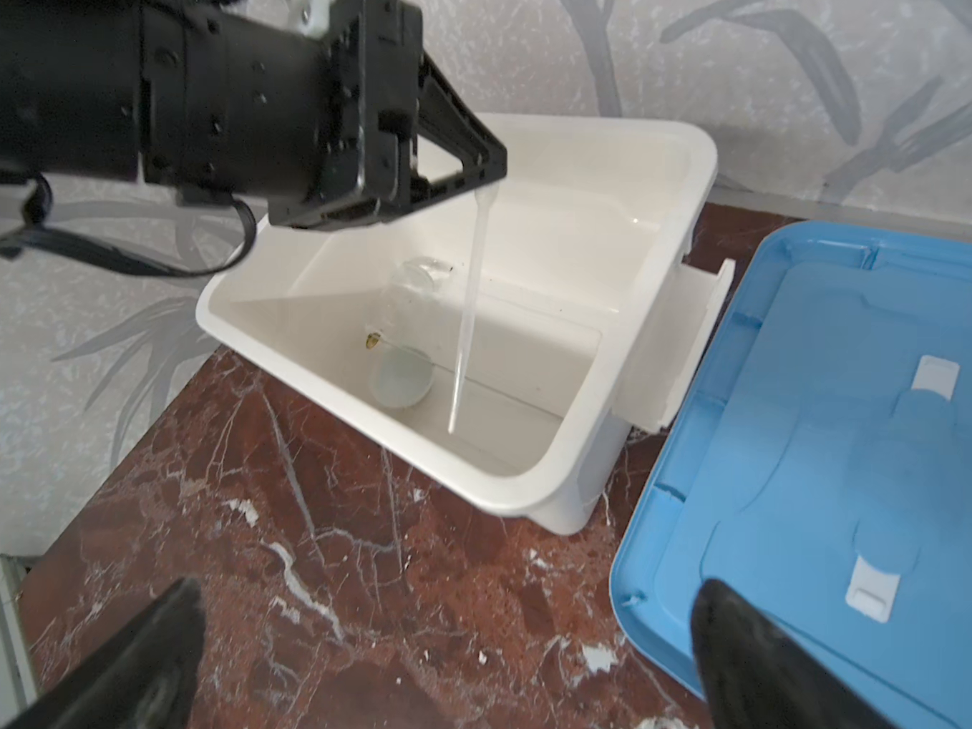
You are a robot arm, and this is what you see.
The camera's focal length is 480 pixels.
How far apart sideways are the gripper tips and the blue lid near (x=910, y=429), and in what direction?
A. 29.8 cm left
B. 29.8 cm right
B

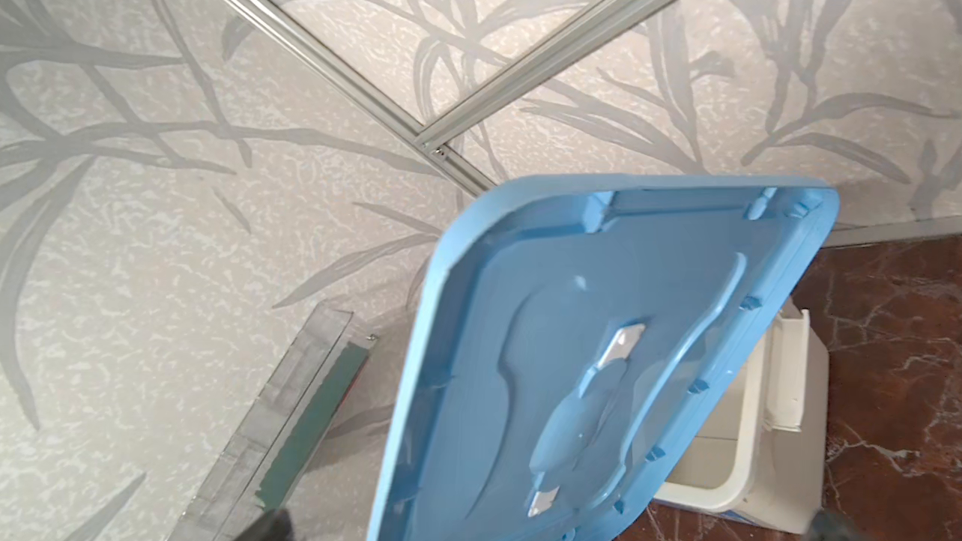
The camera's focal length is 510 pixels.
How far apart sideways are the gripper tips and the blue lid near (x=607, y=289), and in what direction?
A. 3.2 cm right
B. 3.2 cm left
A

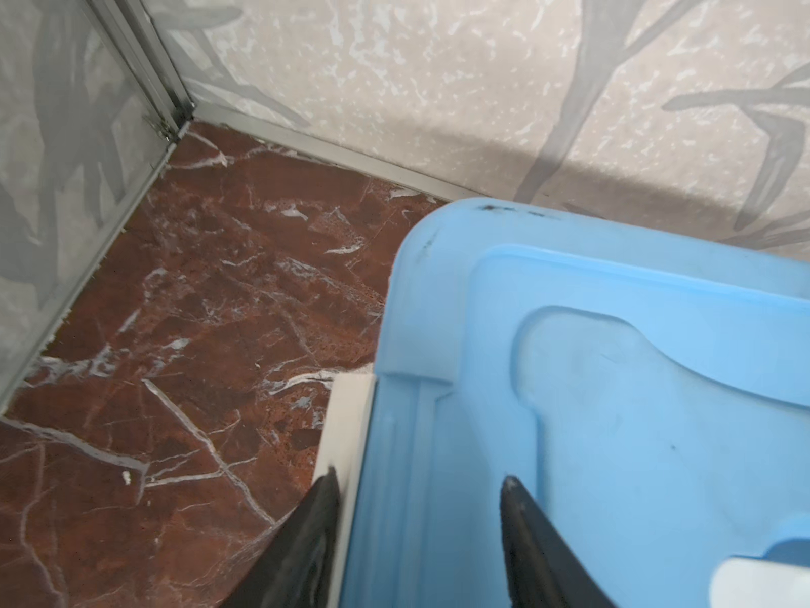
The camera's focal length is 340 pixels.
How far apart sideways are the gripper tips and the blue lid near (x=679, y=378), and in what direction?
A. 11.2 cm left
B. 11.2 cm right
B

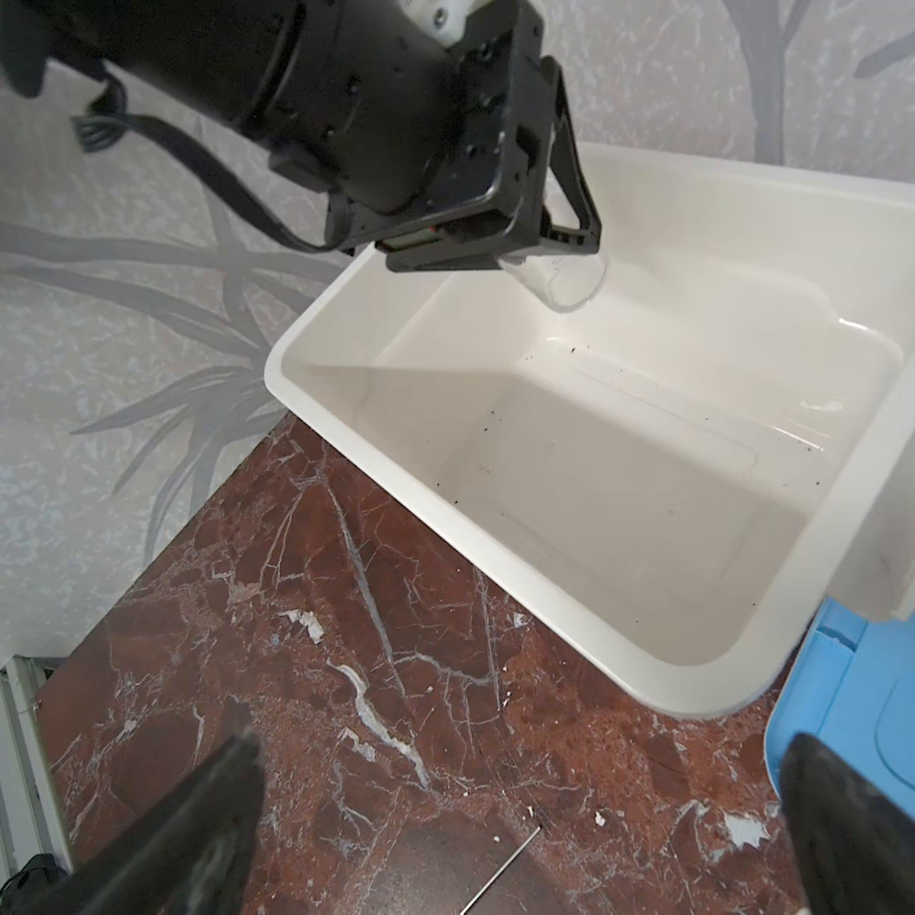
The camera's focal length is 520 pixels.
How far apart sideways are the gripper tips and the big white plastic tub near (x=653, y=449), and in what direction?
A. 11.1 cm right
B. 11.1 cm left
A

